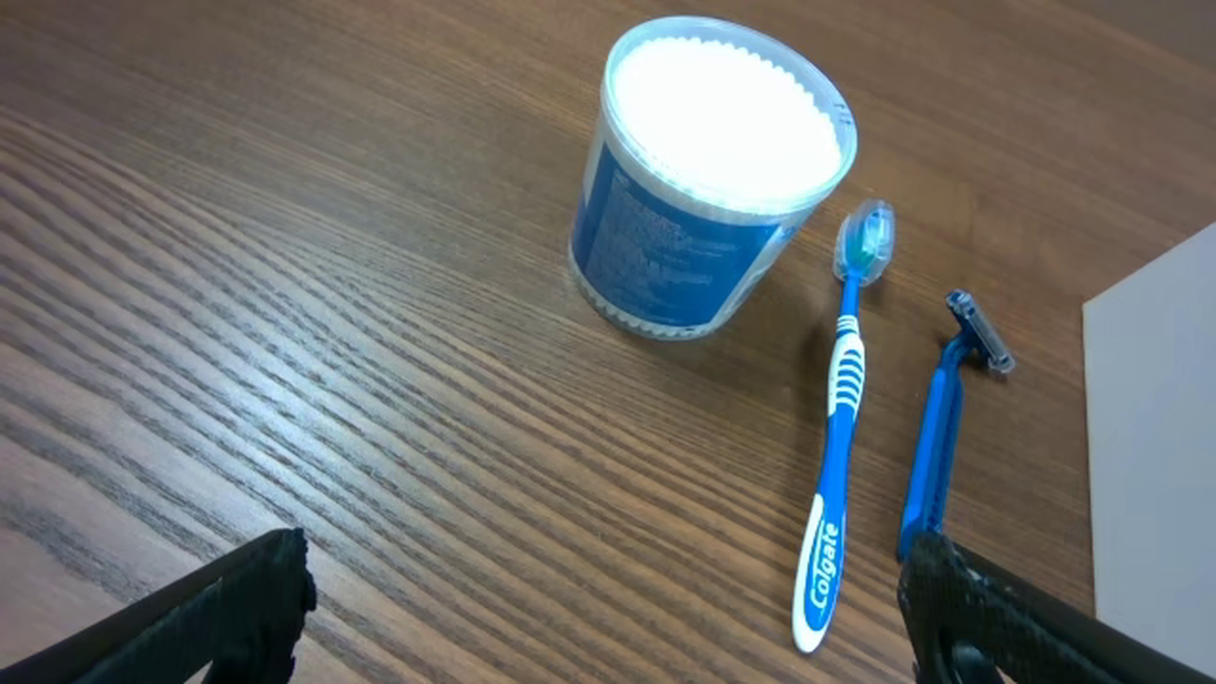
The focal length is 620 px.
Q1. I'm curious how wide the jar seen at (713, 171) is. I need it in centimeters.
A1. I'd put it at 7.3 cm.

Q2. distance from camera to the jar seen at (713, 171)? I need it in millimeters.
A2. 177 mm.

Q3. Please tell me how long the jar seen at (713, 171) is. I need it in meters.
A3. About 0.109 m, I think.

